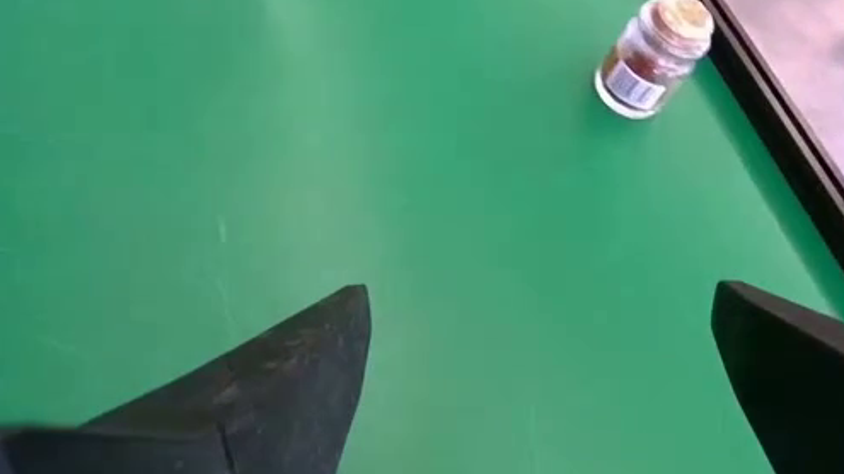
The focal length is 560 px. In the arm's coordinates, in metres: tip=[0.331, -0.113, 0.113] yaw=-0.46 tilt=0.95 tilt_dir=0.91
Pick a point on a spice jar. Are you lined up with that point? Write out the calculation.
Spice jar: pixel (664, 41)
Where the gripper would land, going straight down: (427, 431)
Offset right in the picture: about 0.092 m
Offset up in the picture: about 0.170 m
Picture right, in the arm's axes = (cos(yaw), sin(yaw)) = (cos(-0.46), sin(-0.46)) = (0.896, -0.444)
Picture up, in the arm's axes = (-sin(yaw), cos(yaw)) = (0.444, 0.896)
Move = offset right * picture right + offset up * picture up = 0.092 * (0.896, -0.444) + 0.170 * (0.444, 0.896) = (0.158, 0.111) m
Goal = tip + move = (0.331, -0.113) + (0.158, 0.111) = (0.489, -0.002) m
Distance to move = sqrt(0.158^2 + 0.111^2) = 0.193 m
Lined up (within 0.02 m)? 0.193 >= 0.02, so no
